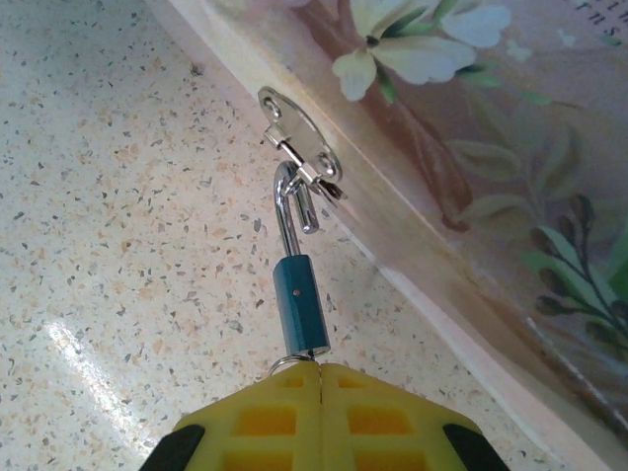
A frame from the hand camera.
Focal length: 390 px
The estimated distance from the padlock near (300, 304) to the spot at pixel (98, 83) is 14cm.
The distance separating the spot at pixel (146, 81) and the spot at pixel (119, 25) is roughly 3cm.
From where the picture was taken, the padlock near (300, 304) is about 10cm away.
The distance from the camera to the spot at pixel (119, 25) is 17cm.
